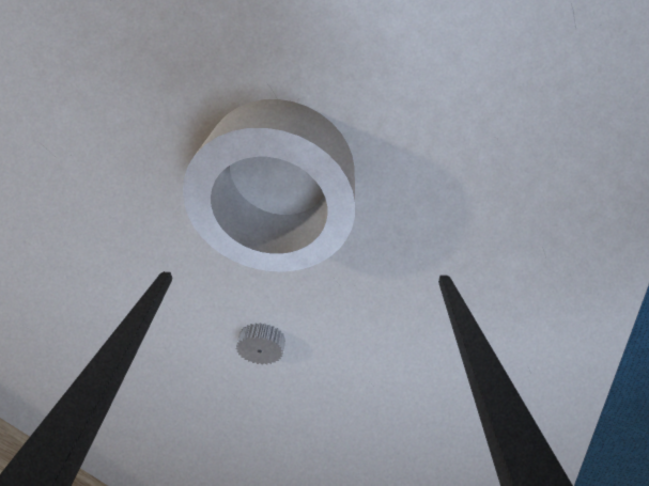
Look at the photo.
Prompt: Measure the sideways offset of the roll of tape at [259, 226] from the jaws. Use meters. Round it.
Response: Something like 0.05 m to the left.

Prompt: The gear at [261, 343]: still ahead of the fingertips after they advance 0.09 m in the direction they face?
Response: Yes

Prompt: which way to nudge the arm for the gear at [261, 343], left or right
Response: Left, judging by the image.

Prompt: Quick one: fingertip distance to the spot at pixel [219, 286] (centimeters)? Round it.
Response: roughly 25 cm

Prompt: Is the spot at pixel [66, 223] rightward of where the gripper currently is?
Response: No

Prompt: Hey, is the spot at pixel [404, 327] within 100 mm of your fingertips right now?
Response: No

